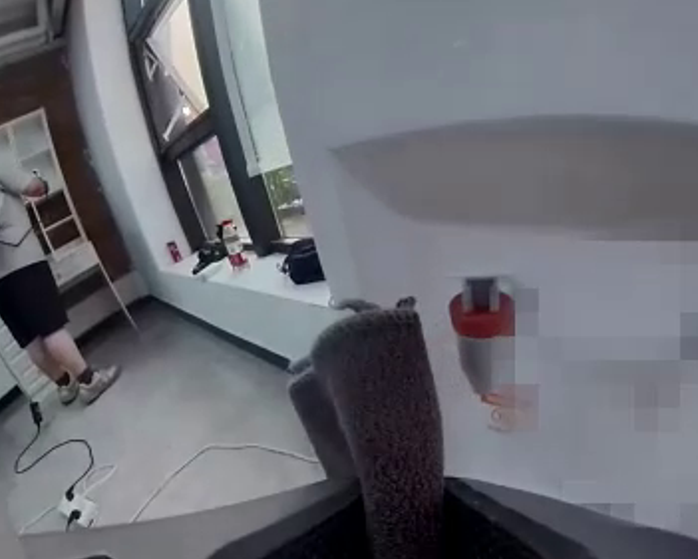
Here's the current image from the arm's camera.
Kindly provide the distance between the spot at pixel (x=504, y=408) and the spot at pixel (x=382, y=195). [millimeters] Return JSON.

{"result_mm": 150}

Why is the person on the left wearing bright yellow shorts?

The person's shorts are actually black, not yellow.

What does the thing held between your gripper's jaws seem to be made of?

Soft, fuzzy fabric

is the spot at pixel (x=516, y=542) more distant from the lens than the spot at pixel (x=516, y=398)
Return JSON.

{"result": false}

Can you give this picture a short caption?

Gripper holding a cloth in a windowed room

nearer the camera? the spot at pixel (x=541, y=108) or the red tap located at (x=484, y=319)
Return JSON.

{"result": "spot at pixel (x=541, y=108)"}

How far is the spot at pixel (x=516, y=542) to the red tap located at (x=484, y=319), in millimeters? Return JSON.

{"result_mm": 74}

